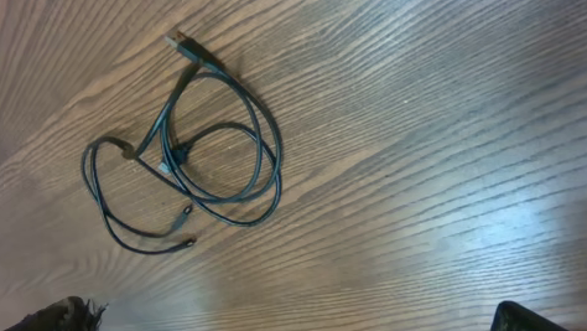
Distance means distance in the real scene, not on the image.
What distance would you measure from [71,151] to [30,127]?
6.4 cm

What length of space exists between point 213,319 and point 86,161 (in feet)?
0.781

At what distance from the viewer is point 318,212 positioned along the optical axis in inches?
13.57

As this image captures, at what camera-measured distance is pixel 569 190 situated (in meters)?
0.251

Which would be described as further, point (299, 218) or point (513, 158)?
point (299, 218)

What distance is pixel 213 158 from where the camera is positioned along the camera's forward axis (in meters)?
0.369

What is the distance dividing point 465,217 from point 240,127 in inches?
7.47

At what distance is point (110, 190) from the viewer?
0.459 meters

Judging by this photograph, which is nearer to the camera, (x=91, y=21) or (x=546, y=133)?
(x=546, y=133)

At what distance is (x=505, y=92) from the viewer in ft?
0.795

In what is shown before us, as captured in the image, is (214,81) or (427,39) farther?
(214,81)

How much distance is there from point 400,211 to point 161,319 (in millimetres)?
389

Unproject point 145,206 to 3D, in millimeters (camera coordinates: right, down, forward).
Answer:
(-164, 45, 445)

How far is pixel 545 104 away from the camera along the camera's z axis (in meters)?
0.236

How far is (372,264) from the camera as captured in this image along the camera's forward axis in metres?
0.345

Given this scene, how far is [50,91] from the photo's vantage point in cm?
42.8

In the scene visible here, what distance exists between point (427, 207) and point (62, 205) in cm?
45.7

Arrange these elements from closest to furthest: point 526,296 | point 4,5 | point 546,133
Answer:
point 546,133, point 526,296, point 4,5

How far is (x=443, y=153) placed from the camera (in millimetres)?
275

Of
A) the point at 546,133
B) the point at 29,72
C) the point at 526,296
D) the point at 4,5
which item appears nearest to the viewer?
the point at 546,133

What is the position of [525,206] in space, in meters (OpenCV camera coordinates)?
(0.157, 0.028, 0.267)

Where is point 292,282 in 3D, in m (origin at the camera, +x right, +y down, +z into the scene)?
(0.000, 0.116, 0.397)

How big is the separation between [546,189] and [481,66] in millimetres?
92
